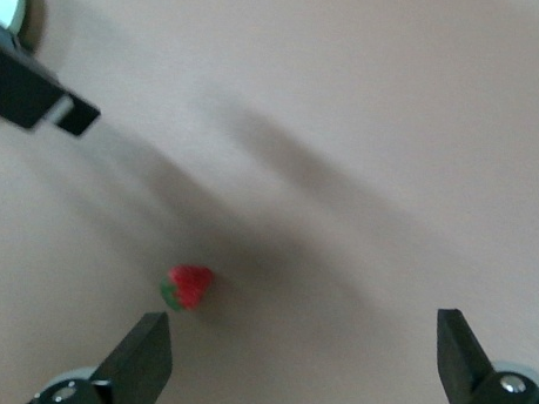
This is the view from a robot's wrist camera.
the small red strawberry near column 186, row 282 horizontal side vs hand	left
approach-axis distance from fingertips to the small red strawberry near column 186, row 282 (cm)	15
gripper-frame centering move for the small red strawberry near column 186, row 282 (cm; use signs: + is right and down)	[-9, 5]
